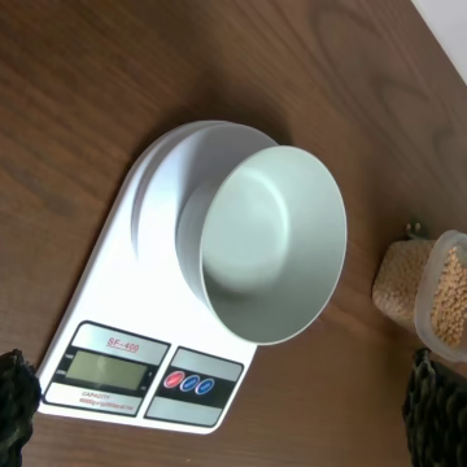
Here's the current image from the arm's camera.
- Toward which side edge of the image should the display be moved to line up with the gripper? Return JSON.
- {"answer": "right"}
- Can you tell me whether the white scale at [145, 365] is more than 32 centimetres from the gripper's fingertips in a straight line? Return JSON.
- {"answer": false}
